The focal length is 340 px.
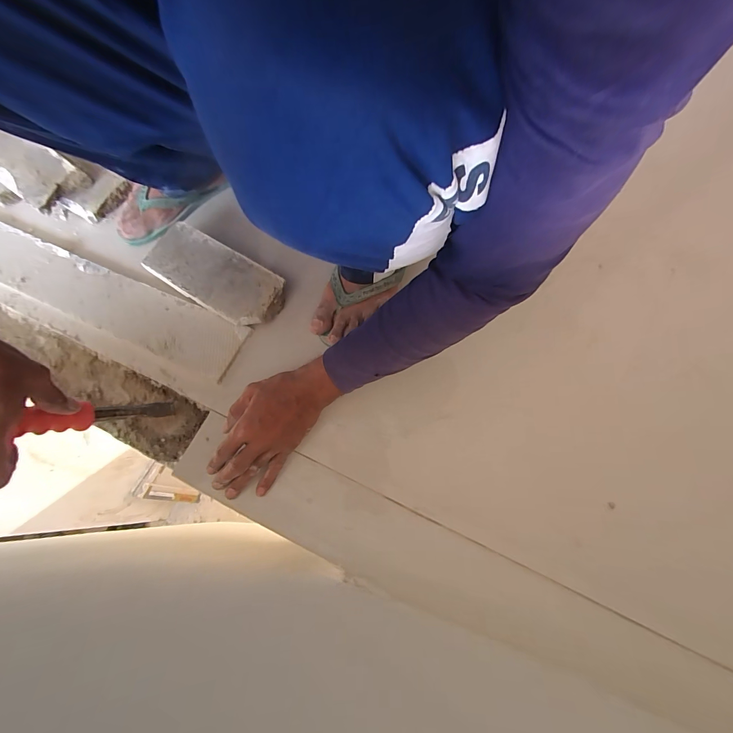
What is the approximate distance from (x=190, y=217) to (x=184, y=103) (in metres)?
0.312

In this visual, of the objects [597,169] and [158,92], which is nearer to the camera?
[597,169]

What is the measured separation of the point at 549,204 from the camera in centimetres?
19.0

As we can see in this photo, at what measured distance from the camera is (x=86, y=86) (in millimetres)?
278

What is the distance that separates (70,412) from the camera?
0.347 metres

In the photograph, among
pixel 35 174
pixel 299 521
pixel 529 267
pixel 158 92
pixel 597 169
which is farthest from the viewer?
pixel 35 174

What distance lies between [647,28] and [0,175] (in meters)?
0.854

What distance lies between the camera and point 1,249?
59.8cm

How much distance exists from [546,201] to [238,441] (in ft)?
1.196

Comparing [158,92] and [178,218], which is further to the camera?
[178,218]

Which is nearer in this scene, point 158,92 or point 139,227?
point 158,92

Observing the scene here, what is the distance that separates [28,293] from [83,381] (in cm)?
17.0

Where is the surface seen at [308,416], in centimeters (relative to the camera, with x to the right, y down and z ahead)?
(-7.2, 6.2, 41.7)

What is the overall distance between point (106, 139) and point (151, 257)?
225mm

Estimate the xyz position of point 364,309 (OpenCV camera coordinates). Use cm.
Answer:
(-0.3, -8.2, 48.6)

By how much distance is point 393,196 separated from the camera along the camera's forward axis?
0.137 metres

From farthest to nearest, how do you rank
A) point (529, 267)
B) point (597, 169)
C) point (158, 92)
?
point (158, 92), point (529, 267), point (597, 169)

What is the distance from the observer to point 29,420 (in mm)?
315

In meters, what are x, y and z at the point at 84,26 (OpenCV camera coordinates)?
(-0.212, -0.255, 0.251)

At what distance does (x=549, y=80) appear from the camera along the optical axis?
0.429 feet

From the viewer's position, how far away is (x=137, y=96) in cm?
30.0

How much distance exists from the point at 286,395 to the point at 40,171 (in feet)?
1.923

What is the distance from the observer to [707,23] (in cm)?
11.2
